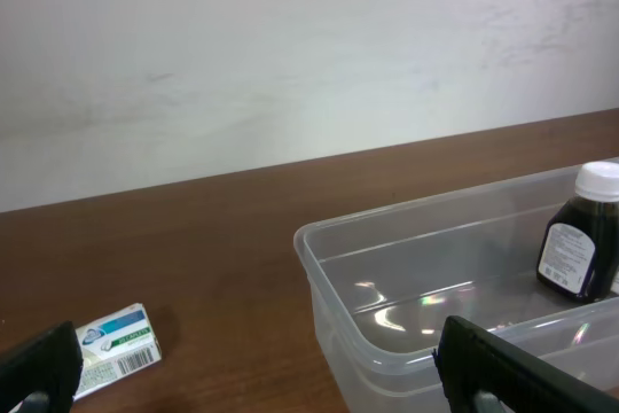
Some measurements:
I need to know whether the white cap near 601,185 is less than 20 cm from the hand's fingertips.
Answer: no
Distance from the end of the fingers to the container near 417,262, please.
Answer: approx. 25.7 cm
Do I correct left or right to get aligned with the dark bottle near 584,244?
Answer: right
